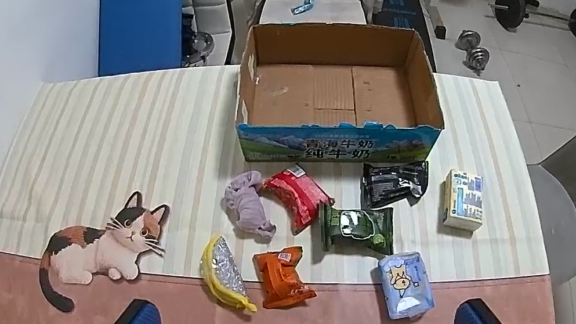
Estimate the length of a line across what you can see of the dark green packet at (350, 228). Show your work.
Physical span ≈ 11.9 cm
Edges: (321, 227), (393, 231)
Span in pixels = √((393 − 321)² + (231 − 227)²) = 72 px
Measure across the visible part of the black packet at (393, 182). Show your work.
Physical span ≈ 6.4 cm
Edges: (393, 166), (395, 202)
Span in pixels = √((395 − 393)² + (202 − 166)²) = 36 px
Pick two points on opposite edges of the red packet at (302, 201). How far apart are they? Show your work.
Physical span ≈ 10.0 cm
Edges: (280, 171), (316, 219)
Span in pixels = √((316 − 280)² + (219 − 171)²) = 60 px
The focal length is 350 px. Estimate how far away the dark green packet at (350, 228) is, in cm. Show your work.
Depth = focal length × physical span / span in pixels = 350 × 11.9 / 72 = 57.8 cm
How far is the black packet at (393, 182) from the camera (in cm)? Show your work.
Depth = focal length × physical span / span in pixels = 350 × 6.4 / 36 = 62.2 cm
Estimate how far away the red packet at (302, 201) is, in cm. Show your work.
Depth = focal length × physical span / span in pixels = 350 × 10.0 / 60 = 58.3 cm
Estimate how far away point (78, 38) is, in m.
0.86
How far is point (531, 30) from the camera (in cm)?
196.2
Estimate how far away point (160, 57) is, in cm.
104.5
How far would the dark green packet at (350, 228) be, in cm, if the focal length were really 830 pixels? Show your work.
Depth = focal length × physical span / span in pixels = 830 × 11.9 / 72 = 137.2 cm
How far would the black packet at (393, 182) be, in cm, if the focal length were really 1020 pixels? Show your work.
Depth = focal length × physical span / span in pixels = 1020 × 6.4 / 36 = 181.3 cm
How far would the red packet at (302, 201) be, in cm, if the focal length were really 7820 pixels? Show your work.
Depth = focal length × physical span / span in pixels = 7820 × 10.0 / 60 = 1303.3 cm
